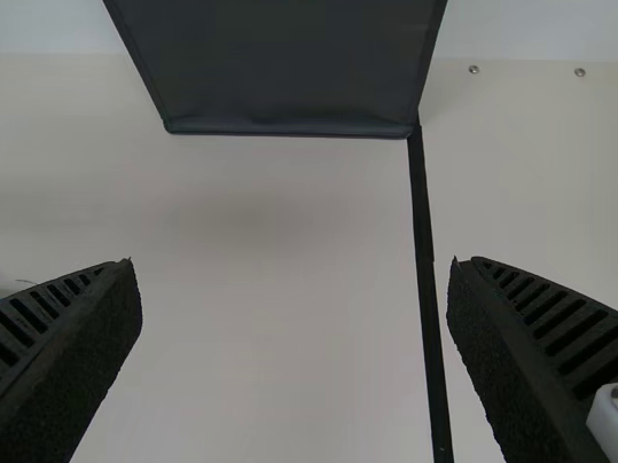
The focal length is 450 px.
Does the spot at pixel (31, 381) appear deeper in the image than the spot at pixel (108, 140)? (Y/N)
N
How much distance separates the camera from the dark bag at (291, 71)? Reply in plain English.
Roughly 462 mm.
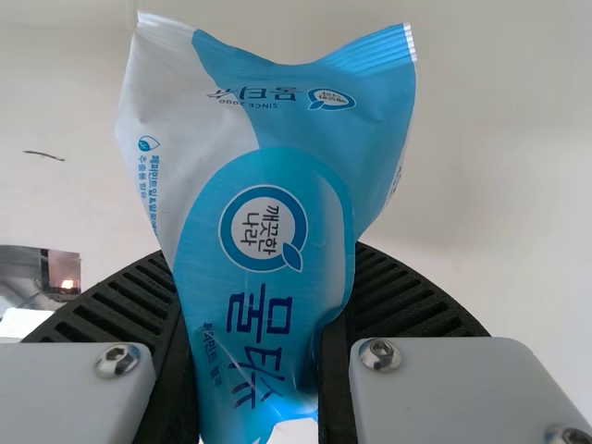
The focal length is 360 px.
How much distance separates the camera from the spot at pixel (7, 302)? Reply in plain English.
Roughly 230 mm.
